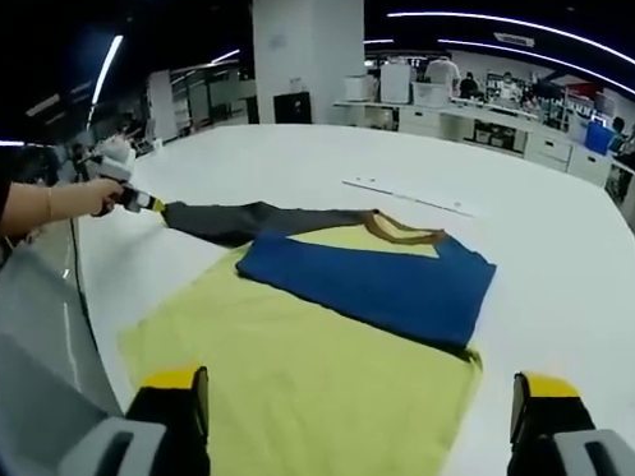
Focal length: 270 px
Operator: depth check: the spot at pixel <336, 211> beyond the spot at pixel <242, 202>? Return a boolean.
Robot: False
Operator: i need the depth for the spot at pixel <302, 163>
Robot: About 74.7 centimeters from the camera.
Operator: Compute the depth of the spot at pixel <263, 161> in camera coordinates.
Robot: Roughly 81.7 centimeters.
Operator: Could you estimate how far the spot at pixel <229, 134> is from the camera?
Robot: It's about 143.8 centimeters away.
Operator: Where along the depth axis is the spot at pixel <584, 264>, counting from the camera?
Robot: Looks like 27.6 centimeters.
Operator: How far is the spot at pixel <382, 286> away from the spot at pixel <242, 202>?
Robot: That's roughly 37.6 centimeters.
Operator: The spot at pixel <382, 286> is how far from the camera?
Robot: 30.2 centimeters.
